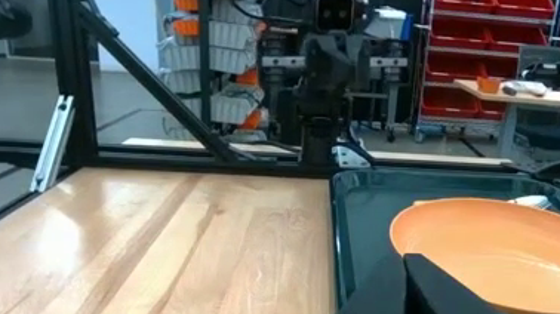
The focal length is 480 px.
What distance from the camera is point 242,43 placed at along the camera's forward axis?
278.4 centimetres

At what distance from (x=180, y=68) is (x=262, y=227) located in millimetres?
2434

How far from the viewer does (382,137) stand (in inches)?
160.57

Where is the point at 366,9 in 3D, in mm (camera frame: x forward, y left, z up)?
(595, -108, 181)

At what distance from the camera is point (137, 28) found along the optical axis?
15.158 ft

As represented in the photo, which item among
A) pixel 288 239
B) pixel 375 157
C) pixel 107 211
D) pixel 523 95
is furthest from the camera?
pixel 523 95

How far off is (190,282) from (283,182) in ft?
0.946

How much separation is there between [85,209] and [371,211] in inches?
13.55

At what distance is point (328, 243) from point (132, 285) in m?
0.198

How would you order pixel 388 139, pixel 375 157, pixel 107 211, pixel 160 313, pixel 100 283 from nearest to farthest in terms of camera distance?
1. pixel 160 313
2. pixel 100 283
3. pixel 107 211
4. pixel 375 157
5. pixel 388 139

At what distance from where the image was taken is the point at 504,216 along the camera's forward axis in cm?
53.7

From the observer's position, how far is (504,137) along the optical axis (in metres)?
2.720

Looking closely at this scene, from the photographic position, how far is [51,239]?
524mm

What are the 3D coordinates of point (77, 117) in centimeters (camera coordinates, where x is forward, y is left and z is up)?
(73.7, 28.1, 5.4)

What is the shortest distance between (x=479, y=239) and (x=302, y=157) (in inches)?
12.40

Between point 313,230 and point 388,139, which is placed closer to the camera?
point 313,230

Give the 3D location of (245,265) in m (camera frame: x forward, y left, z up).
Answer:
(0.471, 0.032, -0.106)

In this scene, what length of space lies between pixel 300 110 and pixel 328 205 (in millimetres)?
155

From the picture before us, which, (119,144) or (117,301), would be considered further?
(119,144)

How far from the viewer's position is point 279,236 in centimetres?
53.5

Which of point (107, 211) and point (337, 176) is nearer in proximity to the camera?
point (107, 211)

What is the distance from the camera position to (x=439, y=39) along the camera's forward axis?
141.90 inches

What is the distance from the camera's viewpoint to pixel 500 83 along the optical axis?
2.557 m
